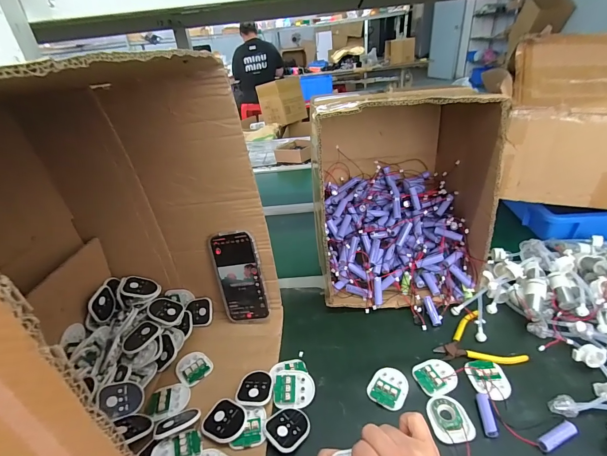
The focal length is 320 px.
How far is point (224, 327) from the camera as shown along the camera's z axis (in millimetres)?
570

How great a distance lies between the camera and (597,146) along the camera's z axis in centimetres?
59.0

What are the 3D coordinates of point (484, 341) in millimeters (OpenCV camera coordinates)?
(286, 180, 507)

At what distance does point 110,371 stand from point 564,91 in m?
0.90

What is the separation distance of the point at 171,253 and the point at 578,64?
0.82 metres

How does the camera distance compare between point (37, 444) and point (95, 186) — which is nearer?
point (37, 444)

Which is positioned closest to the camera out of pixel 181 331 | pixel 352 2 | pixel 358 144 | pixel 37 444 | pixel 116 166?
pixel 37 444

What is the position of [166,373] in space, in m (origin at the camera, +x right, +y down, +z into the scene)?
(-0.216, 0.230, 0.505)

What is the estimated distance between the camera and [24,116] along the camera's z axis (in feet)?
1.49

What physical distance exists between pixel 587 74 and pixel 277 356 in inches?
29.35

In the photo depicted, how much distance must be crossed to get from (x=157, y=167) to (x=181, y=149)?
0.05m

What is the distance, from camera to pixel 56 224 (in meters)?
0.51

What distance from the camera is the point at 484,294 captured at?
0.57 m

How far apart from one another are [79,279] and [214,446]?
33.0cm

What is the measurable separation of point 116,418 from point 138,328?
141 mm

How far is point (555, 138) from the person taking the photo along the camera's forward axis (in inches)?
23.84

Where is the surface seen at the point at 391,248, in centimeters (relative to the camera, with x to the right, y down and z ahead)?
(17.0, 4.0, 61.5)

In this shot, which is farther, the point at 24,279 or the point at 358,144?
the point at 358,144

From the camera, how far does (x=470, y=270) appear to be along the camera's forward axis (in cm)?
57.5

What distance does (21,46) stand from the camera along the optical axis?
0.44m

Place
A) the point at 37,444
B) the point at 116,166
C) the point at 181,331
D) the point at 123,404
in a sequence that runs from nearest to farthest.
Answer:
the point at 37,444 → the point at 123,404 → the point at 116,166 → the point at 181,331

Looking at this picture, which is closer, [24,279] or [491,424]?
[491,424]

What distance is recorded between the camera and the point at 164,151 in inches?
18.74
